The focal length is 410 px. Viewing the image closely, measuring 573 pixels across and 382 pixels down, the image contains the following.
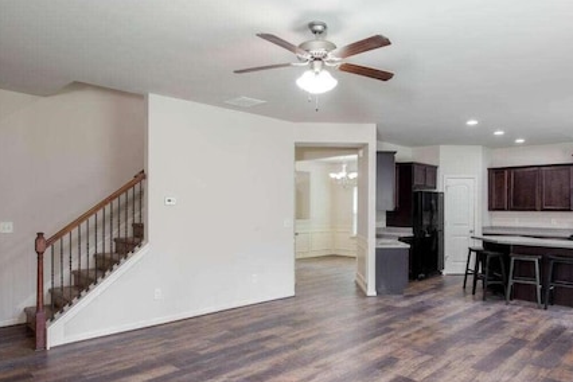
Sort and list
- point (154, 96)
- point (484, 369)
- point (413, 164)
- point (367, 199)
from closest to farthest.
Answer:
1. point (484, 369)
2. point (154, 96)
3. point (367, 199)
4. point (413, 164)

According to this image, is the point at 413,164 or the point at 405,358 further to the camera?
the point at 413,164

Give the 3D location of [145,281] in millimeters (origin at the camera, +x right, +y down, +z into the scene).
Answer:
(-1578, 1037, 4753)

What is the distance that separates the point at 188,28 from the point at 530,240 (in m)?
5.16

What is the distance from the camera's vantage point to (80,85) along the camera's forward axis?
17.7 feet

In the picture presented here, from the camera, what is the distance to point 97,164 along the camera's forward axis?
5527mm

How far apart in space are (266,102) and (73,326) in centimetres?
323

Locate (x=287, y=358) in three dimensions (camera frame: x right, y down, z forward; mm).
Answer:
(11, 1501, 3624)

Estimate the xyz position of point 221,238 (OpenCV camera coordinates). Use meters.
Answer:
(-0.84, 0.63, 5.44)

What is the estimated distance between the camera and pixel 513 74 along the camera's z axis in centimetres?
391

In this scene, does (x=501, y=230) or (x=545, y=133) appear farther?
(x=501, y=230)

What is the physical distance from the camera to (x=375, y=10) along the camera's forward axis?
108 inches

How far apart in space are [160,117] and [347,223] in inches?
283

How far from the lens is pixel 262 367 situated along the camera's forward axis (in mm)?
3434

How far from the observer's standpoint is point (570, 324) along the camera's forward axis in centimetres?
446

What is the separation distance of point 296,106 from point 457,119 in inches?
94.0

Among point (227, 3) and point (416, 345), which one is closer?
point (227, 3)

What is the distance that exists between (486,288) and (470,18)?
4402 millimetres

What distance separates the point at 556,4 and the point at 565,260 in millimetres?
3720

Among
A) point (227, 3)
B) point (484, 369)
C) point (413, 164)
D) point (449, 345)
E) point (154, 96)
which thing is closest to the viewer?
point (227, 3)

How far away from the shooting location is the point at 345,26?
9.79 ft

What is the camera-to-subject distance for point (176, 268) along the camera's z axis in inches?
198

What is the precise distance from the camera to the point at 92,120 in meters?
5.52
